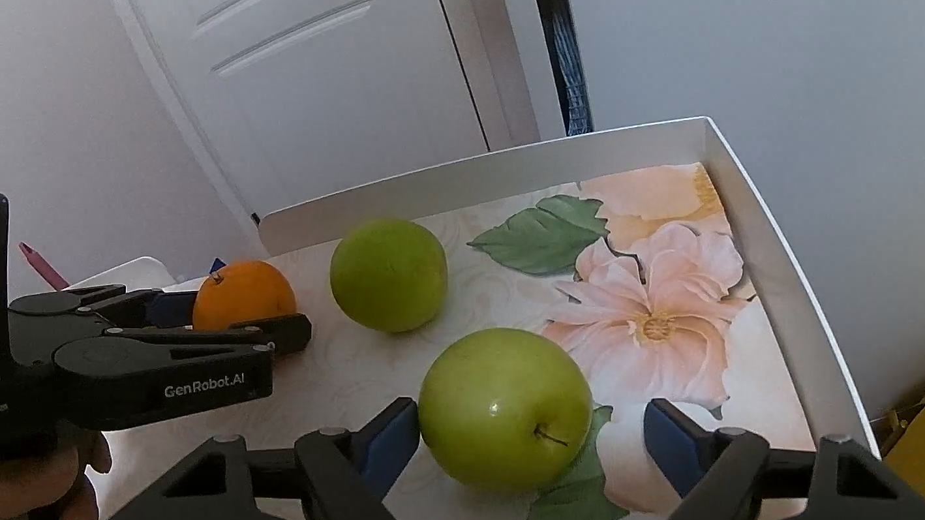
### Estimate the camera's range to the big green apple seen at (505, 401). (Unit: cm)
11.7 centimeters

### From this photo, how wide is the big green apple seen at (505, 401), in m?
0.046 meters

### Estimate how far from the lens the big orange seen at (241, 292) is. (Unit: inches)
8.0 inches

